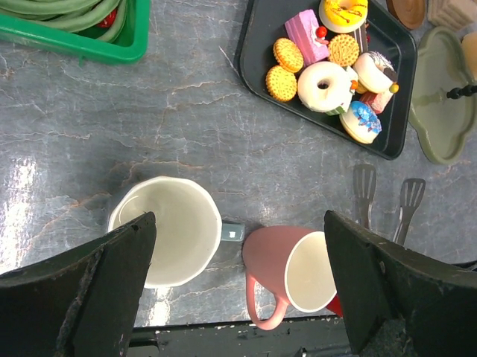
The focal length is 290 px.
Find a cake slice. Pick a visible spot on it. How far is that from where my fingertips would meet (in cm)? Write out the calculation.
Where the fingertips would meet: pixel (238, 217), depth ≈ 14.9 cm
Cake slice: pixel (302, 26), depth ≈ 38.2 cm
Forward = object depth − fingertip depth = 38.2 − 14.9 = 23.3 cm
Right of the fingertips ≈ 8.0 cm
Down from the fingertips ≈ -22.1 cm
Distance = √(forward² + right² + down²) = √(23.3² + 8.0² + (-22.1)²) = 33.1 cm
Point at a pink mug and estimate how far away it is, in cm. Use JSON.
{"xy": [285, 258], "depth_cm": 28.3}
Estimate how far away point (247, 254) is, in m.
0.353
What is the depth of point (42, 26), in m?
0.214
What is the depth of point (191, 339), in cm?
33.7
